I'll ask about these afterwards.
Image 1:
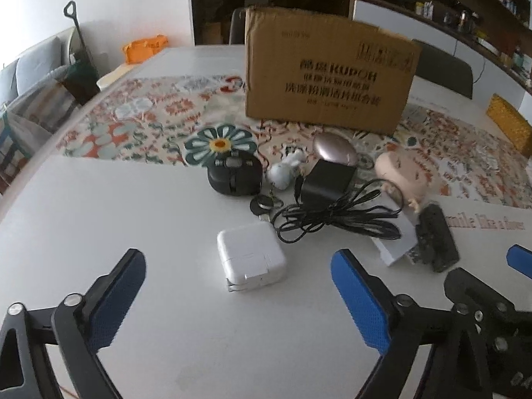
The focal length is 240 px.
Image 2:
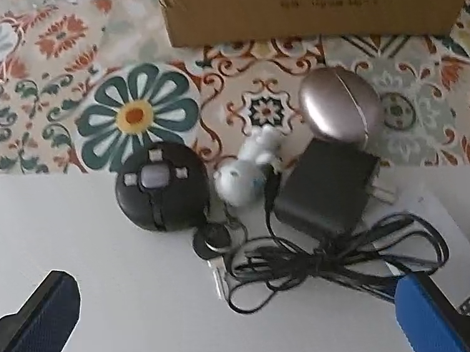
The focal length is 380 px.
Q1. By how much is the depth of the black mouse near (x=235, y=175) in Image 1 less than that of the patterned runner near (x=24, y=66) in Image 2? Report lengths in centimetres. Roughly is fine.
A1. 8 centimeters

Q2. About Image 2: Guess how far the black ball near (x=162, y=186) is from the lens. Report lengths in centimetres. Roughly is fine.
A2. 21 centimeters

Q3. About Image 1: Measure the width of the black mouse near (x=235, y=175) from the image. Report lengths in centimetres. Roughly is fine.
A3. 5 centimeters

